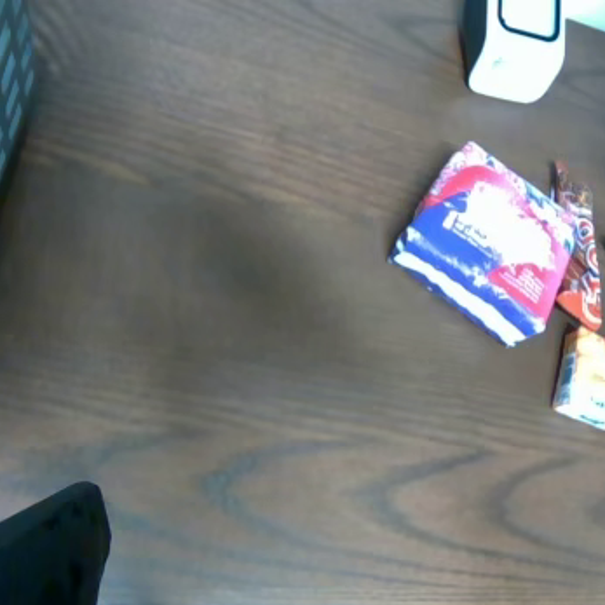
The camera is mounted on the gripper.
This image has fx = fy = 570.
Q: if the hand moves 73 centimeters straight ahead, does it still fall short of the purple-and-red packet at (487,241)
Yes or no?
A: no
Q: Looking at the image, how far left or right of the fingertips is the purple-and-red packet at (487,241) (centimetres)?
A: right by 9.0
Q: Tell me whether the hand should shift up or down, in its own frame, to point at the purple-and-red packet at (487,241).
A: down
